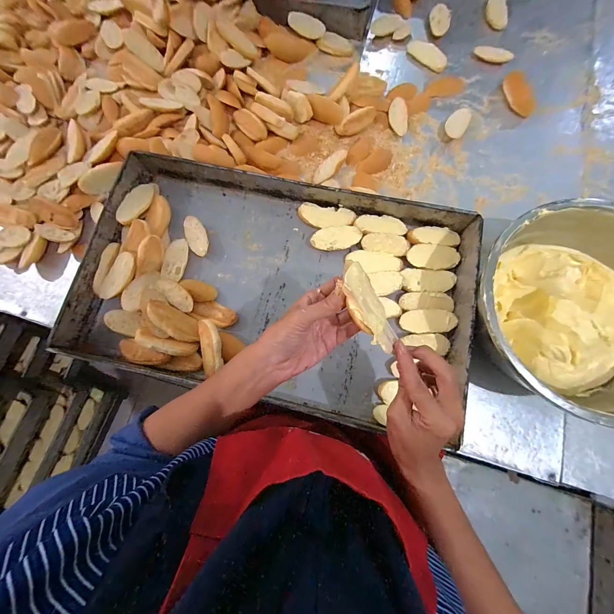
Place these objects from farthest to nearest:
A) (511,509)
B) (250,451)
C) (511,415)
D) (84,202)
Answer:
(511,509) > (84,202) > (511,415) > (250,451)

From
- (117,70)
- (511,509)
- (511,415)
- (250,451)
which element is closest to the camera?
(250,451)

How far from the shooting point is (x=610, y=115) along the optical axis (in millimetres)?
547

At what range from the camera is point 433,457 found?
0.297 m

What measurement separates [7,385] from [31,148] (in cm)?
57.0

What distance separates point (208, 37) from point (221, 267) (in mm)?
493

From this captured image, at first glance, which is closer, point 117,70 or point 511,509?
point 117,70

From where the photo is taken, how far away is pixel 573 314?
0.392 metres

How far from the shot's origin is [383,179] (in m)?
0.531

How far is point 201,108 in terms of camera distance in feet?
1.777

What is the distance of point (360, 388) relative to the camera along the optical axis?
445 mm

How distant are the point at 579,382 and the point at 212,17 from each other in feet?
3.059

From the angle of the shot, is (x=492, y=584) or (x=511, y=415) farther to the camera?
(x=511, y=415)

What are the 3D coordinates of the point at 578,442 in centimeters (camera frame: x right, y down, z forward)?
(41.9, 20.8, 42.6)

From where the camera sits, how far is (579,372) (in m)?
0.395

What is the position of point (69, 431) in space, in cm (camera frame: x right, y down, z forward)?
(-70.7, 37.2, 82.3)

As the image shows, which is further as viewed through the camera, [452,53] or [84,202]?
[452,53]

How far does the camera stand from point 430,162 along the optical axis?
540 mm

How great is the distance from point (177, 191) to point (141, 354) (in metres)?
0.309

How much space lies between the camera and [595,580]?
2.463 feet

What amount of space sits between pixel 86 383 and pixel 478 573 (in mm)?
1033

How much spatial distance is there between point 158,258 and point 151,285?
0.050 m

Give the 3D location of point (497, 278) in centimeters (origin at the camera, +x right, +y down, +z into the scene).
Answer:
(32.3, -4.9, 46.7)
